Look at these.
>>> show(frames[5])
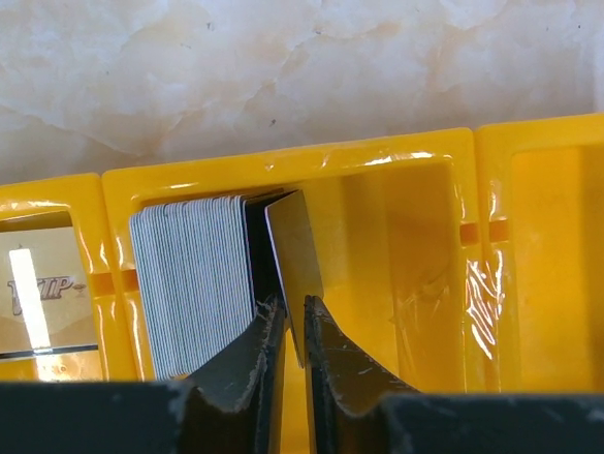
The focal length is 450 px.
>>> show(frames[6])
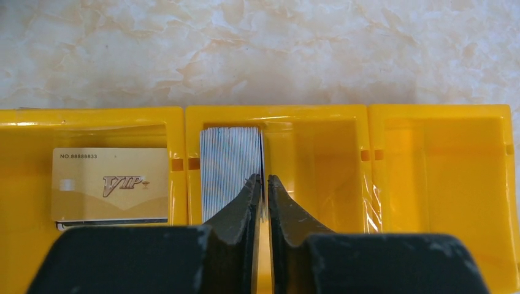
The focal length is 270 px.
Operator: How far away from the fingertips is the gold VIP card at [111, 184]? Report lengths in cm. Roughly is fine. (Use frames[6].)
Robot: ~13 cm
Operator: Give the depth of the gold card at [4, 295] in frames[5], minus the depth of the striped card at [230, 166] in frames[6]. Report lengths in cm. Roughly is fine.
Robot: 4 cm
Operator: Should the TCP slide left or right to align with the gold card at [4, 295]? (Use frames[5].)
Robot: left
